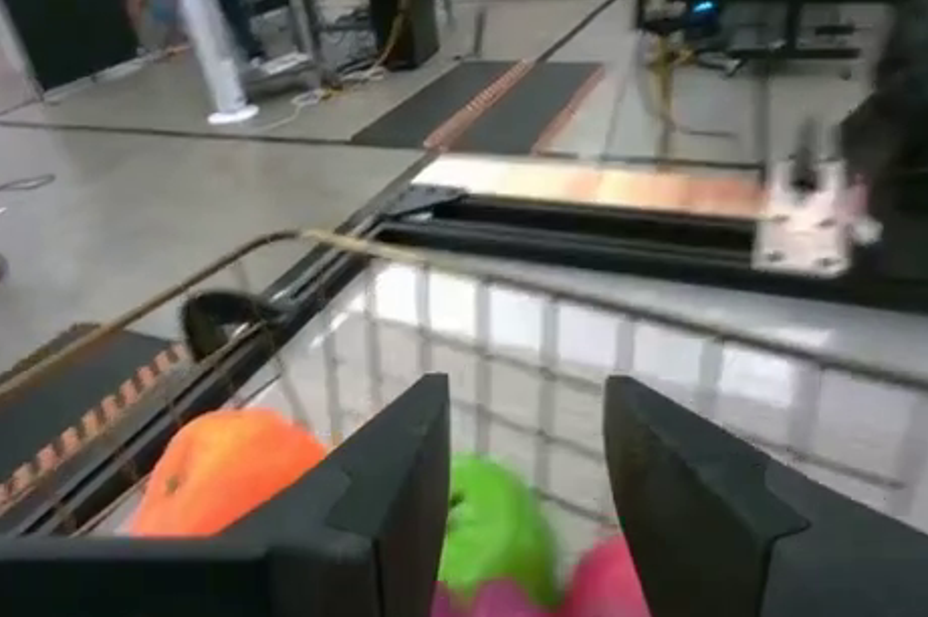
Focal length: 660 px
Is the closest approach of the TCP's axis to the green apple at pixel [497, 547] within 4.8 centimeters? No
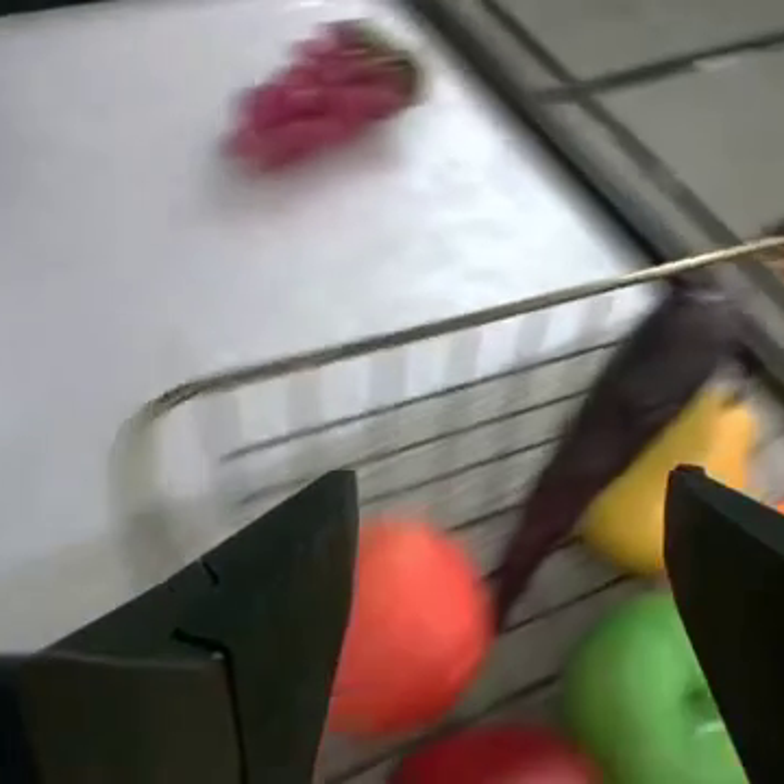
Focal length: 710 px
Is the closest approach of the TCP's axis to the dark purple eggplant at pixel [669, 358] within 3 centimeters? No
